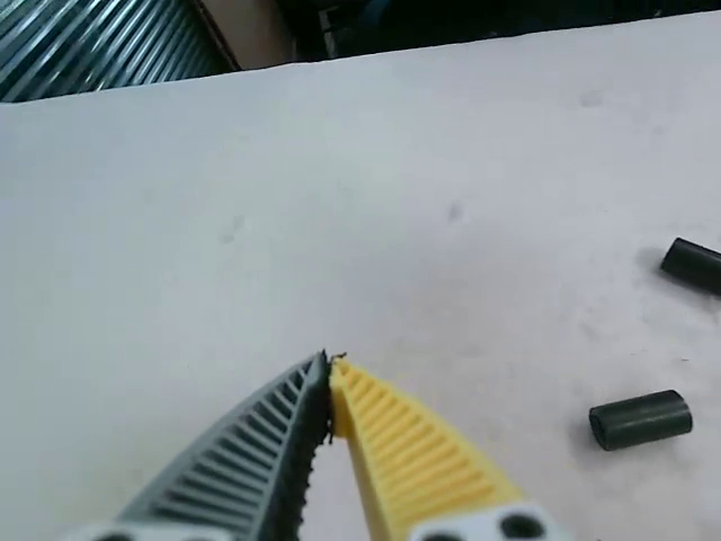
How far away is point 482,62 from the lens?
0.420 metres

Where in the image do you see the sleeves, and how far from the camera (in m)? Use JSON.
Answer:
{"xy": [641, 418], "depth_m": 0.199}

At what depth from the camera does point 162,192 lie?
1.246ft

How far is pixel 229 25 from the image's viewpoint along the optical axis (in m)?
1.206

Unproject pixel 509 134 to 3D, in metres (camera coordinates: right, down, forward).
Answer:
(0.103, -0.096, 0.354)

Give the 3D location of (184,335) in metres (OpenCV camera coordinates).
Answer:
(-0.100, 0.035, 0.287)

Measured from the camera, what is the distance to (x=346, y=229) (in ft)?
1.053

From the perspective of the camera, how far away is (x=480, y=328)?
25.7cm

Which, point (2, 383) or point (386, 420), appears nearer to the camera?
point (386, 420)

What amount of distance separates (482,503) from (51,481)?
24.0 centimetres

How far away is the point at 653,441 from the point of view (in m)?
0.200

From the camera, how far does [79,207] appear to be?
15.13 inches

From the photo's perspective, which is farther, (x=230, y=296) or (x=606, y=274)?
(x=230, y=296)

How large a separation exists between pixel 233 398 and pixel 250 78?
32.7 cm

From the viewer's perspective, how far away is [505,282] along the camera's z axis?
0.273m

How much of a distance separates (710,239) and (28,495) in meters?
0.363

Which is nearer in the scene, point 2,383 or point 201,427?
point 201,427

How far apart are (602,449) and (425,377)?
80 mm
